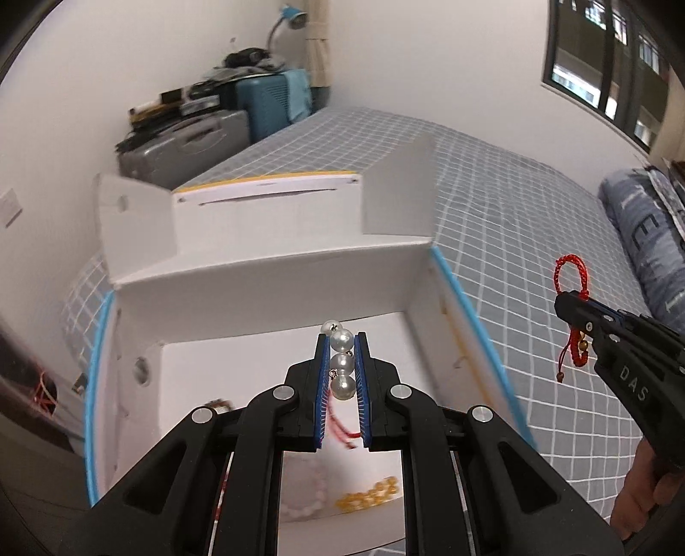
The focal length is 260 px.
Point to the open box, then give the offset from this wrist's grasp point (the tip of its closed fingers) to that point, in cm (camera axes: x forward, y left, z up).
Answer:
[274,274], offset (10.6, 6.0, 4.1)

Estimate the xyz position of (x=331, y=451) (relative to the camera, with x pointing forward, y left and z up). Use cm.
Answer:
(22.1, 0.9, -16.9)

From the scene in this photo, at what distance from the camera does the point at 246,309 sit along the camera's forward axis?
263 mm

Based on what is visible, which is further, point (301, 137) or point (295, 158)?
point (301, 137)

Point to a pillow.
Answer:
(642, 231)

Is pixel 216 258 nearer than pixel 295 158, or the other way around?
pixel 216 258

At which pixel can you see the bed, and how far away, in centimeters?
(514,223), 57.5 centimeters

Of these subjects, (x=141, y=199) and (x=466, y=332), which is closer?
(x=466, y=332)

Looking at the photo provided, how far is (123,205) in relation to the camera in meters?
0.219

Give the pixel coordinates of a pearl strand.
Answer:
[343,364]

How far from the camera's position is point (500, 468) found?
0.131ft

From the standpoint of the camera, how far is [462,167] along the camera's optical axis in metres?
0.777

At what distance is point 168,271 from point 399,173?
28.8cm

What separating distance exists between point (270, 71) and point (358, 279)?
1.034m

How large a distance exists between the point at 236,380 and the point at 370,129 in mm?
972

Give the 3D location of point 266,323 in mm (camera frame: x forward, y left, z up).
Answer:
(291, 85, -50)

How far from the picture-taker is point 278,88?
0.803m

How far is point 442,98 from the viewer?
876 millimetres

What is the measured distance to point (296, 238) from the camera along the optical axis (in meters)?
0.444

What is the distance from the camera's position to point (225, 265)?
21.4cm

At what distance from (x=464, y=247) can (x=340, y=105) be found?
1034mm
